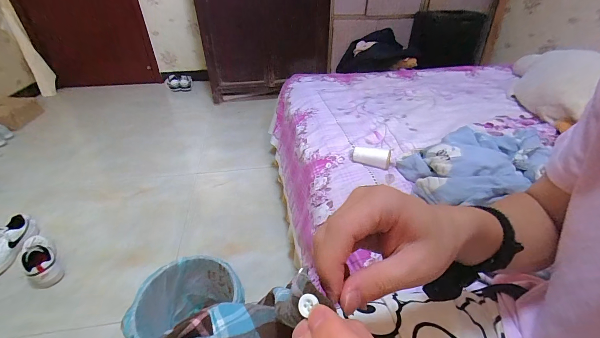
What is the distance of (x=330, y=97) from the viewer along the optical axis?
1.259 meters

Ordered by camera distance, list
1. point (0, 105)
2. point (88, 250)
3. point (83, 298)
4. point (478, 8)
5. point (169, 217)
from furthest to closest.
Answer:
point (478, 8), point (0, 105), point (169, 217), point (88, 250), point (83, 298)

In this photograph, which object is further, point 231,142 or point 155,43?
point 155,43

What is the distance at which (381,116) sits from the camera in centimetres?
112.8

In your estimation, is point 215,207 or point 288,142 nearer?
point 288,142

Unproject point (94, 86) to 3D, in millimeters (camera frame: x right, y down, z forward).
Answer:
(-1718, -684, 2304)

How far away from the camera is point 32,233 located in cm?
112.5

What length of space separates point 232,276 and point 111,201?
986mm

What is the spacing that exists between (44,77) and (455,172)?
280.0 centimetres

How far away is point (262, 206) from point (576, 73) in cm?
137.2

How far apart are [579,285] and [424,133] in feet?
2.696

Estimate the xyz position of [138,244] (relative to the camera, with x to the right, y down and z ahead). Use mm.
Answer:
(-696, 324, 1187)

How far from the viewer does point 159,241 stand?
1217mm

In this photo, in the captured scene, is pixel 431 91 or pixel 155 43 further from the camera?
pixel 155 43

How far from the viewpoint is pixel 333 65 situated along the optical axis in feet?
7.698

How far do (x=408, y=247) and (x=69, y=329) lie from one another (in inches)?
45.77

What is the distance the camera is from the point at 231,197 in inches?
56.59

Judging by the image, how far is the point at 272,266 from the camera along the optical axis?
3.554 ft

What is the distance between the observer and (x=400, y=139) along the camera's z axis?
98.2cm

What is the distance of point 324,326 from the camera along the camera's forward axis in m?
0.127

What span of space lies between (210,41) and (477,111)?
163.9 centimetres

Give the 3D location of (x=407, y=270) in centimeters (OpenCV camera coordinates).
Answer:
(6.9, 6.5, 17.6)

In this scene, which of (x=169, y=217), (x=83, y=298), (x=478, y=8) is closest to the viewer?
(x=83, y=298)
